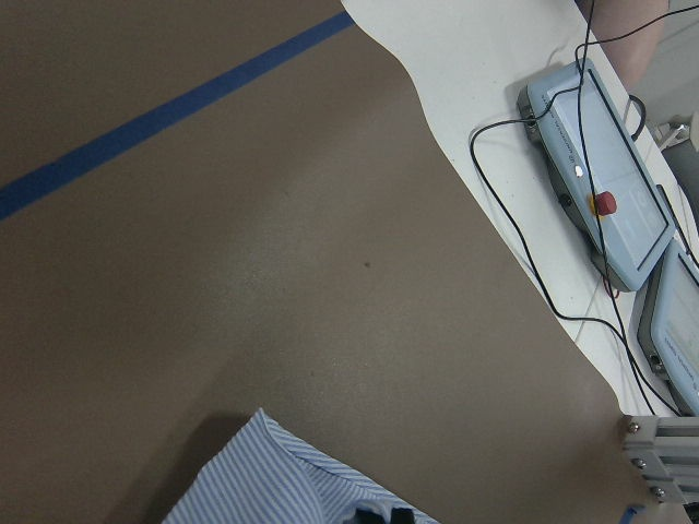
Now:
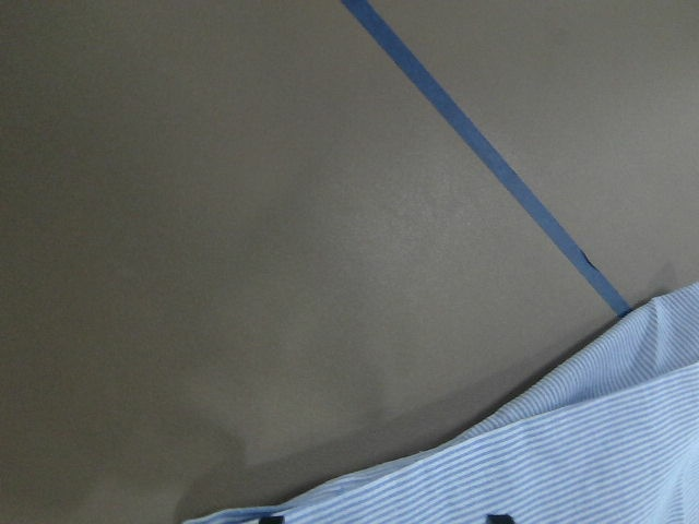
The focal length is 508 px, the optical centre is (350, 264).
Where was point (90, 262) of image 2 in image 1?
out of view
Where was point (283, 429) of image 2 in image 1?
out of view
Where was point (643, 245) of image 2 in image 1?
out of view
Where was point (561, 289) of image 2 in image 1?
out of view
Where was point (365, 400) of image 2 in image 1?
out of view
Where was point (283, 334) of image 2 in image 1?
out of view
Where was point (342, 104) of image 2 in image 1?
out of view
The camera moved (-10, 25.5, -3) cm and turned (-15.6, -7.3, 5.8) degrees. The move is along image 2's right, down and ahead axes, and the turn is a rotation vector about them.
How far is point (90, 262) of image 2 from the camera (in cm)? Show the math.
In image 1: out of view, so can't triangulate
Estimated depth ≈ 15.0 cm
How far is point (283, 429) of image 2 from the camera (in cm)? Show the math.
In image 1: out of view, so can't triangulate
Estimated depth ≈ 17.4 cm
